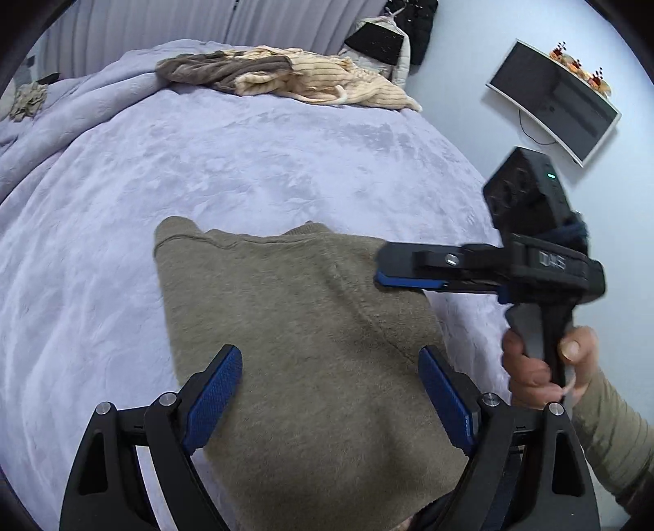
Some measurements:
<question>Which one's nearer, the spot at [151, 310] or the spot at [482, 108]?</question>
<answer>The spot at [151, 310] is the nearer one.</answer>
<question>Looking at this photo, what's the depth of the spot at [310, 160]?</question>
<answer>Its depth is about 0.370 m.</answer>
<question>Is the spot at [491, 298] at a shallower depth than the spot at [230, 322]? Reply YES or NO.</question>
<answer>NO</answer>
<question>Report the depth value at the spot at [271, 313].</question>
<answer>0.174 m from the camera.</answer>
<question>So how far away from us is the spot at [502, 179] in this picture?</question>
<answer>I'd estimate 0.153 m.</answer>
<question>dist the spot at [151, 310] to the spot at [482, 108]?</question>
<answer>Estimated: 1.747 m.</answer>
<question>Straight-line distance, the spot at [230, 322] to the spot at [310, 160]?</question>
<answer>Straight line: 0.306 m.</answer>
